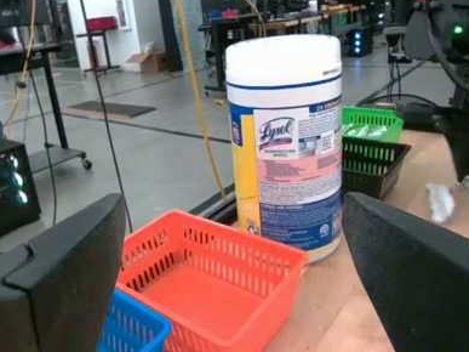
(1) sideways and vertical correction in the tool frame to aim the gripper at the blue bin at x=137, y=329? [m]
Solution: Left by 0.051 metres / down by 0.161 metres
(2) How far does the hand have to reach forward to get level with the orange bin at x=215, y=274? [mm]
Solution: 212 millimetres
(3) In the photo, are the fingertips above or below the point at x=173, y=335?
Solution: Above
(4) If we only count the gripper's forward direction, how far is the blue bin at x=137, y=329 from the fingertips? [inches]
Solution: 4.4 inches
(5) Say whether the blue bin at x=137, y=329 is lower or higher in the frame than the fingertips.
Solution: Lower
